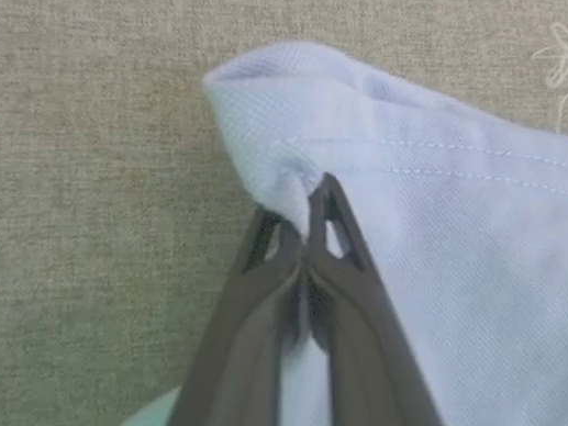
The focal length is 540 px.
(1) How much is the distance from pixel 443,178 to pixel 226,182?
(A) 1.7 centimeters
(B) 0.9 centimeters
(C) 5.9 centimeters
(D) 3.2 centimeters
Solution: (C) 5.9 centimeters
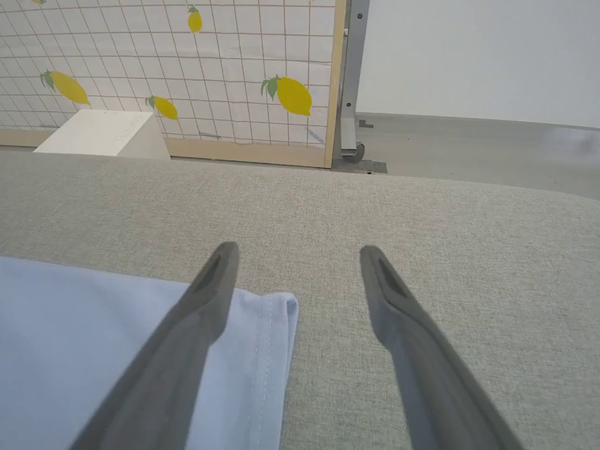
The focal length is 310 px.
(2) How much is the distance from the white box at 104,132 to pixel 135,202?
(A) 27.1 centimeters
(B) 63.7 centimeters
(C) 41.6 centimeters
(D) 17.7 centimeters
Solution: (B) 63.7 centimeters
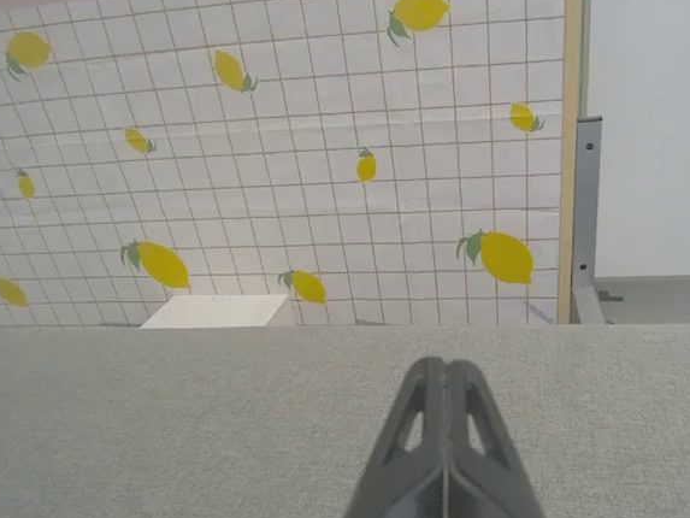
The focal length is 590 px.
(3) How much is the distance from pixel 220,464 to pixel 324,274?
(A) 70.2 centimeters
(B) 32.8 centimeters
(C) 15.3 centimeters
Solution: (A) 70.2 centimeters
